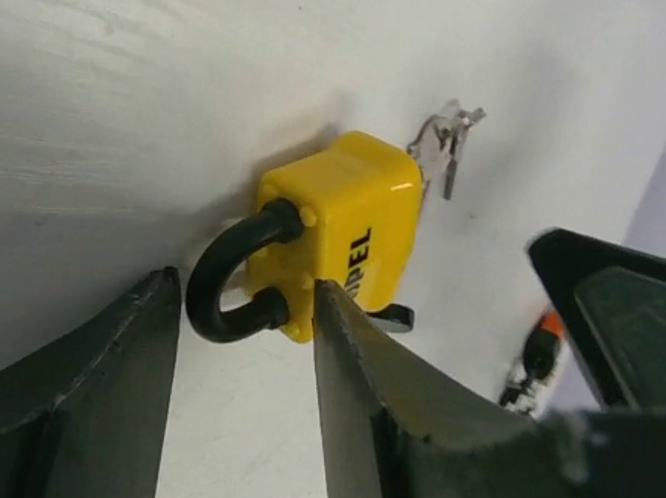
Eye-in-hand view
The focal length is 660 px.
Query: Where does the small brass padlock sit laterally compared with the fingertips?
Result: Right 1.9 centimetres
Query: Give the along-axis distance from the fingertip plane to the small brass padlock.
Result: Roughly 1.0 centimetres
